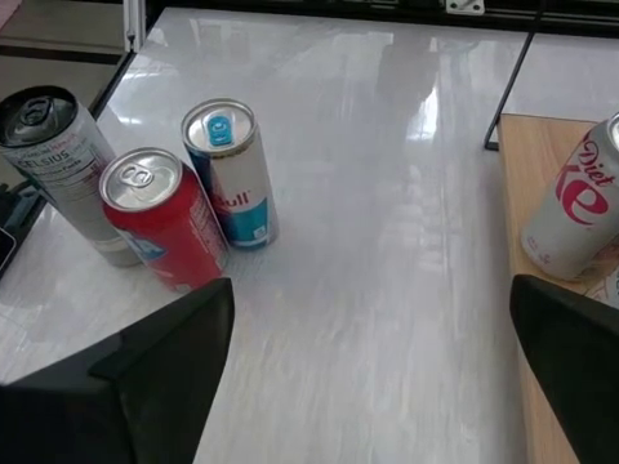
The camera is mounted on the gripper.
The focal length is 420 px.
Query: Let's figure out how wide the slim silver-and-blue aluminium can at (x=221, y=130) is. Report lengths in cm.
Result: approximately 4.6 centimeters
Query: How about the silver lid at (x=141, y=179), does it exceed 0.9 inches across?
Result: yes
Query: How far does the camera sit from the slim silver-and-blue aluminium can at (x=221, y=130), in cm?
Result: approximately 27.7 centimeters
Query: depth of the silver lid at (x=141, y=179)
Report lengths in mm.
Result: approximately 269 millimeters
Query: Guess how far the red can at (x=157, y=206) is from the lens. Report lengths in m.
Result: approximately 0.261 meters
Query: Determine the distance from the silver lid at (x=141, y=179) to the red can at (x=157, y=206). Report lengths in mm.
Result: approximately 25 millimeters
